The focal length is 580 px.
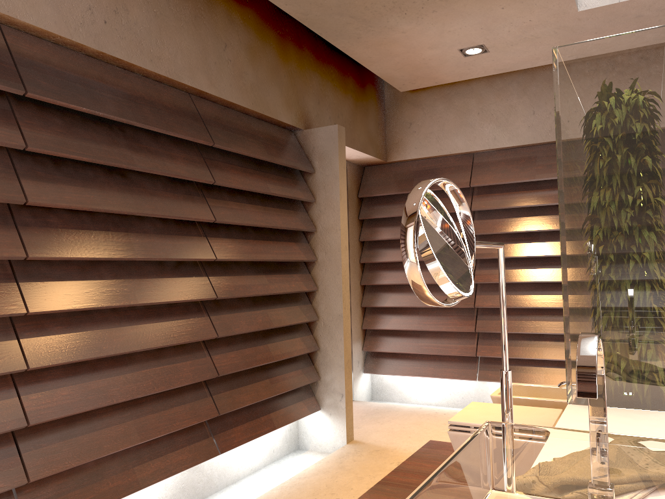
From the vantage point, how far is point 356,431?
386cm

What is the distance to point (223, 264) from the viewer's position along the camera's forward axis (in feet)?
9.90

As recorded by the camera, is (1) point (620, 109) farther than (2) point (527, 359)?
No

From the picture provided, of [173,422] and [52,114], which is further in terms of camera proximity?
[173,422]

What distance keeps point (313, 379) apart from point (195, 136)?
5.53ft

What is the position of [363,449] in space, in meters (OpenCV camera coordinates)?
(0.19, 1.20, 3.44)

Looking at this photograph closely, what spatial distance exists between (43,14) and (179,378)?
5.16 feet

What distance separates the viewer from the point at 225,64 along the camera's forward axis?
308cm

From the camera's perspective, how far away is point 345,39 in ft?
11.7

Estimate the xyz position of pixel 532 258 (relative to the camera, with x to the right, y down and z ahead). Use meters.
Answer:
(1.52, 0.07, 4.38)

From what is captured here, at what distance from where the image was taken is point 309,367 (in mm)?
3633

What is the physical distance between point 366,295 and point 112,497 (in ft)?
9.95

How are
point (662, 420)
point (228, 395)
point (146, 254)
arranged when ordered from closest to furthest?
1. point (662, 420)
2. point (146, 254)
3. point (228, 395)

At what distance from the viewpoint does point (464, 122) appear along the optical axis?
4.63 meters

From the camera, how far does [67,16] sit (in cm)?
224

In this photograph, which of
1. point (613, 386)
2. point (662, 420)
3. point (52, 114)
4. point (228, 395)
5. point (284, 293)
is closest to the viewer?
point (662, 420)

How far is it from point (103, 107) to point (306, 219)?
1613 mm

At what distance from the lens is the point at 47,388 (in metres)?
2.07

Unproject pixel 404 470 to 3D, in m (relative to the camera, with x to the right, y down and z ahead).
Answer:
(0.39, 1.18, 3.07)

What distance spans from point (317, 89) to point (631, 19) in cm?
196

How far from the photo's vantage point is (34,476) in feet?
6.43

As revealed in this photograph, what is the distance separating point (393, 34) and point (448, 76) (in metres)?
0.93

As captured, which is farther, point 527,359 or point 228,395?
point 527,359
